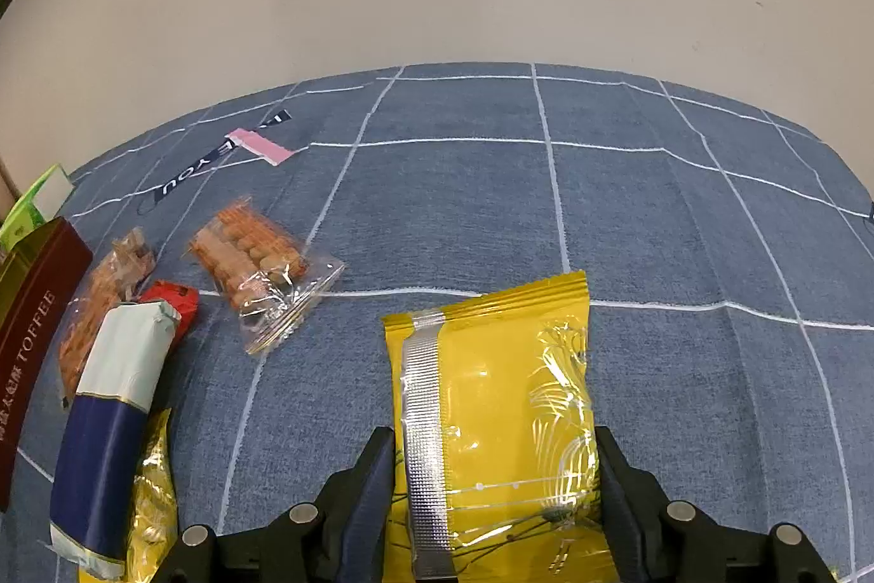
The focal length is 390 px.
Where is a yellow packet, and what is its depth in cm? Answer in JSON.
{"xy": [494, 505], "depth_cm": 9.7}
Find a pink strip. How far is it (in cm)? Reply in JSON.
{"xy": [251, 141], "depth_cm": 24.9}
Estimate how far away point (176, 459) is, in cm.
11.7
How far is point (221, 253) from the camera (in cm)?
15.5
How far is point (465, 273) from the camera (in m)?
0.165
